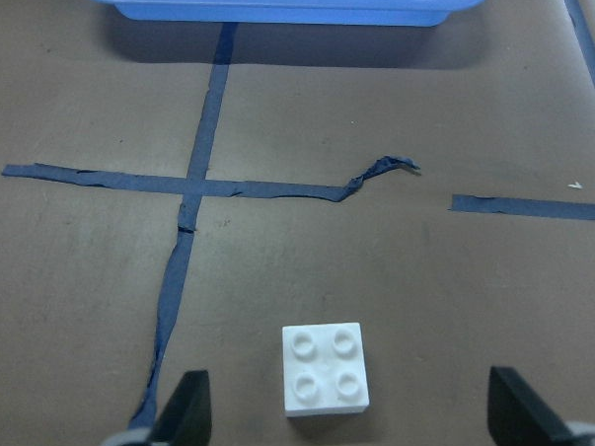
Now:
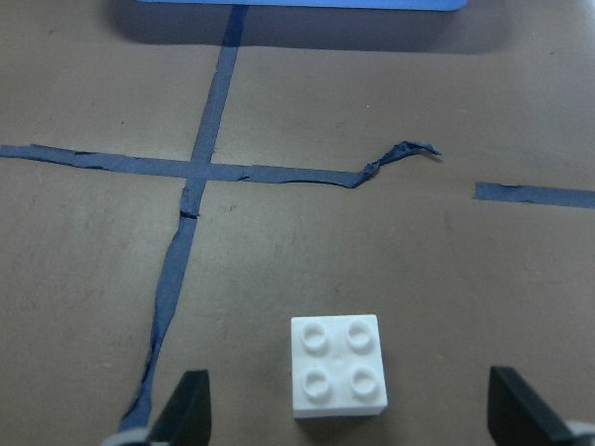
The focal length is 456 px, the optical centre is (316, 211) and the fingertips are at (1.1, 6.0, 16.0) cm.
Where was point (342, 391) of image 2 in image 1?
[329, 393]
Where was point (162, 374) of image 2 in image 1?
[165, 379]
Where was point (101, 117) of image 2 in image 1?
[100, 136]
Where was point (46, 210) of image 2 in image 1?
[52, 227]
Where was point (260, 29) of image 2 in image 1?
[250, 46]
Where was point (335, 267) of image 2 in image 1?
[323, 277]
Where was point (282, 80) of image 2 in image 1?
[271, 97]
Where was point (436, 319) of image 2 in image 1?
[415, 324]
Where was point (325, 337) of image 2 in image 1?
[313, 345]
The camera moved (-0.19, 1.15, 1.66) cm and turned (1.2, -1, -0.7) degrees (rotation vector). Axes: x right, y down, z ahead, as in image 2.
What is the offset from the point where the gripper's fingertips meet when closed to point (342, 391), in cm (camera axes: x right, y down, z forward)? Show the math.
Same point in image 1: (329, 393)
Lens distortion: small
With the camera's turn undone = (329, 393) rotated by (-1.2, 1, 0.7) degrees = (335, 404)
Shift in y = 404 - 391 = 13 px
Pixels from centre = 404 - 211 = 193 px
Depth = (focal length · move down - pixels from centre · move ahead) / shift = (456 · 1.15 - 193 · 1.66) / 13 = (524.4 - 320.38) / 13 = 204.02 / 13 = 15.7 cm
Right of the camera = (x - centre x) · depth / focal length = (342 - 316) · 15.7 / 456 = 0.9 cm
Down from the camera = (y - centre y) · depth / focal length = (391 - 211) · 15.7 / 456 = 6.2 cm
From the fingertips = (right, down, depth) - fingertips = (0.9, 6.2, 15.7) - (1.1, 6.0, 16.0) = (-0.2, 0.2, -0.3) cm
Would the fingertips close on that exact spot? yes
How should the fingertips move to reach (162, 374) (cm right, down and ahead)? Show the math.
Same point in image 1: (165, 379)
Lens distortion: small
With the camera's turn undone = (165, 379) rotated by (-1.2, 1, 0.7) degrees = (171, 387)
Shift in y = 387 - 374 = 13 px
Pixels from centre = 387 - 211 = 176 px
Depth = (focal length · move down - pixels from centre · move ahead) / shift = (456 · 1.15 - 176 · 1.66) / 13 = (524.4 - 292.16) / 13 = 232.24 / 13 = 17.9 cm
Right of the camera = (x - centre x) · depth / focal length = (162 - 316) · 17.9 / 456 = -6.0 cm
Down from the camera = (y - centre y) · depth / focal length = (374 - 211) · 17.9 / 456 = 6.4 cm
From the fingertips = (right, down, depth) - fingertips = (-6.0, 6.4, 17.9) - (1.1, 6.0, 16.0) = (-7.1, 0.4, 1.9) cm
Would the fingertips close on that exact spot? no
